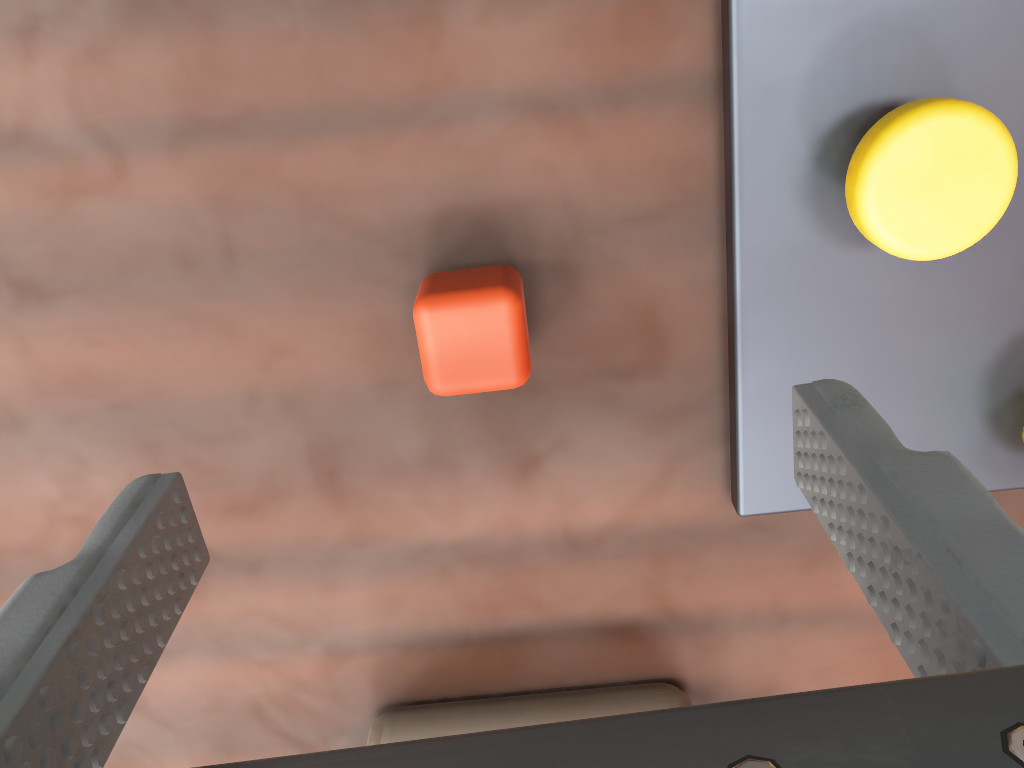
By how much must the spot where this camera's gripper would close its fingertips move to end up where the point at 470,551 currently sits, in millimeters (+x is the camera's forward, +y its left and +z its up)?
(115, 9, -36)

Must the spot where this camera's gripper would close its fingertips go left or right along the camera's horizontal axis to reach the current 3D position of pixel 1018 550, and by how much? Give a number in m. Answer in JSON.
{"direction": "right", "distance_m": 0.065}

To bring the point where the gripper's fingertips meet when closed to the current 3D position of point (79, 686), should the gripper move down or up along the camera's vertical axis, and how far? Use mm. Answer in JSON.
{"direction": "down", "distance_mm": 25}

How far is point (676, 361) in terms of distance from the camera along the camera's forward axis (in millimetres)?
254

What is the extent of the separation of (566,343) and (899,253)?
0.090 meters

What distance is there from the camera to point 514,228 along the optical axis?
0.782ft

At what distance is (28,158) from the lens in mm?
231

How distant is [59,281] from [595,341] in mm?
149

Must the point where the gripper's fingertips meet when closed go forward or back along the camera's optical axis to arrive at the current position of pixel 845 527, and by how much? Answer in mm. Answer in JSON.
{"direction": "back", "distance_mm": 27}

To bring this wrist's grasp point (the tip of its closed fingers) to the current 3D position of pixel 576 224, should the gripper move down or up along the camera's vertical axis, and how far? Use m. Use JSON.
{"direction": "up", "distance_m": 0.060}

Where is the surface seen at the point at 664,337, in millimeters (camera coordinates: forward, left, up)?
(251, -43, 13)

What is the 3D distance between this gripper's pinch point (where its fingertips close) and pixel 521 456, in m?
0.102

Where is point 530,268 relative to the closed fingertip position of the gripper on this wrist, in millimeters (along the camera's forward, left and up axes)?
(79, -9, 48)

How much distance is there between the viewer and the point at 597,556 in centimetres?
28.0

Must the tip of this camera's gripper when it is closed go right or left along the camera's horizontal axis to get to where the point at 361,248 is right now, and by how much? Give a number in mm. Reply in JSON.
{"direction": "left", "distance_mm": 37}

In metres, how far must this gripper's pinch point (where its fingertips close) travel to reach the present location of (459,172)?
0.100

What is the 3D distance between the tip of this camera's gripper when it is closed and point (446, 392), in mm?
67

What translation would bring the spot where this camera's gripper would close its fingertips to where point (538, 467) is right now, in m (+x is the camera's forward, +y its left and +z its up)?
(0.103, -0.012, -0.008)

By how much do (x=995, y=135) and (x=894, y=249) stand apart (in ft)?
0.101

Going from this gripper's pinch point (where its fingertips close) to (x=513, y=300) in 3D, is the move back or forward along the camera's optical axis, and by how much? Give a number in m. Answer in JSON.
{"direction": "forward", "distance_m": 0.055}
